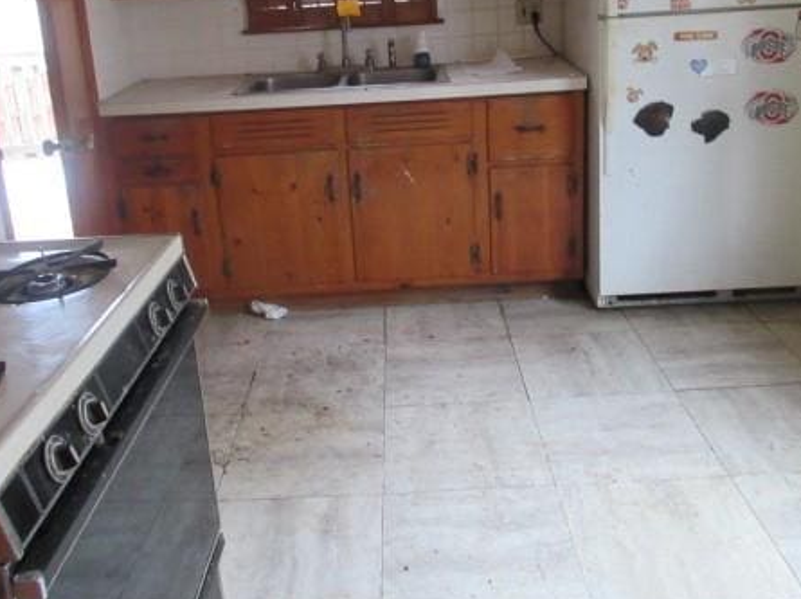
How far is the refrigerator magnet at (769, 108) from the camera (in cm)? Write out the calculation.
Endpoints: (745, 108), (799, 108)
Physical size ~ 18.8 cm
Size in the image = 799 - 745 = 54 px
Focal length ~ 820 px
Distance from the camera = focal length * physical size / size in the image = 820 * 18.8 / 54 = 285.5 cm
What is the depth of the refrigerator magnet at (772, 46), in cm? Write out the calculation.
Endpoints: (742, 45), (795, 45)
Physical size ~ 18.3 cm
Size in the image = 795 - 742 = 53 px
Distance from the camera = focal length * physical size / size in the image = 820 * 18.3 / 53 = 283.1 cm
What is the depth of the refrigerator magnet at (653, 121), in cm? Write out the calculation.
Endpoints: (633, 118), (672, 118)
Physical size ~ 13.8 cm
Size in the image = 672 - 633 = 39 px
Distance from the camera = focal length * physical size / size in the image = 820 * 13.8 / 39 = 290.2 cm
